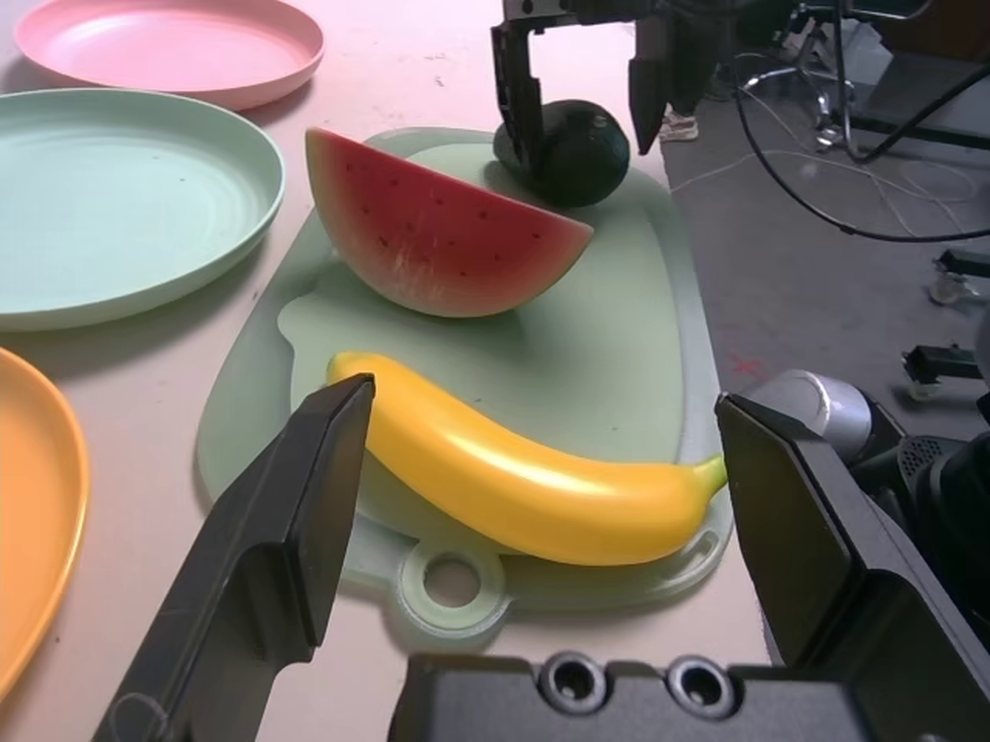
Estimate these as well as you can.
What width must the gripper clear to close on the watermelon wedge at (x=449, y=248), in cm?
About 6.3 centimetres
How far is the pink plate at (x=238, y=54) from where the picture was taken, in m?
About 0.463 metres
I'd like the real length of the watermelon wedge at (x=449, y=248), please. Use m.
About 0.115 metres
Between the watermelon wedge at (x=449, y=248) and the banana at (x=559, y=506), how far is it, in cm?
About 13.1 centimetres
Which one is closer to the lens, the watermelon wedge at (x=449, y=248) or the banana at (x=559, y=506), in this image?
The banana
